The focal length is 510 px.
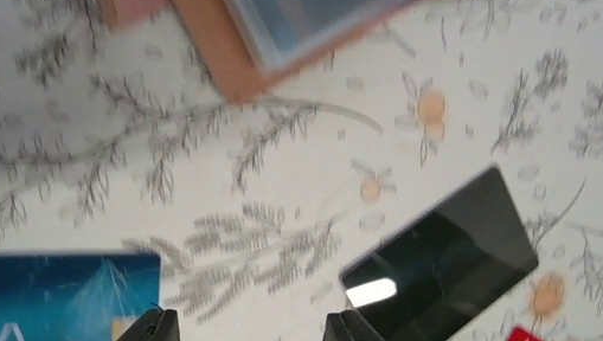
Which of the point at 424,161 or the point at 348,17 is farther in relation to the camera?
the point at 424,161

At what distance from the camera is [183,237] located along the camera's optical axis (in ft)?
0.583

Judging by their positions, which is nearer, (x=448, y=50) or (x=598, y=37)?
(x=448, y=50)

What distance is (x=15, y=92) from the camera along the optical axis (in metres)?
0.152

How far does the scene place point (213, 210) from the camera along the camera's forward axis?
181mm

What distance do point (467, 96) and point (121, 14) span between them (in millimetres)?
141

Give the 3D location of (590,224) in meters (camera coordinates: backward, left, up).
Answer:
(-0.253, -0.132, -0.025)

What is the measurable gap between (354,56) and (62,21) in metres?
0.105

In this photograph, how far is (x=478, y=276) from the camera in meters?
0.229

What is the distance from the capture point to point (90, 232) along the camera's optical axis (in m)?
0.165

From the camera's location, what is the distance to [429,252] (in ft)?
0.715

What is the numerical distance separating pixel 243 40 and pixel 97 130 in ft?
0.188

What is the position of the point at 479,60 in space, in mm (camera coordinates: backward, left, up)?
(-219, -73, 45)

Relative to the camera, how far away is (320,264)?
200mm

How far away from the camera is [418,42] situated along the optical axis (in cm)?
20.7

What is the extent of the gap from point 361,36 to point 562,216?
0.424 ft

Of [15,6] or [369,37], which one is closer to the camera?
[15,6]
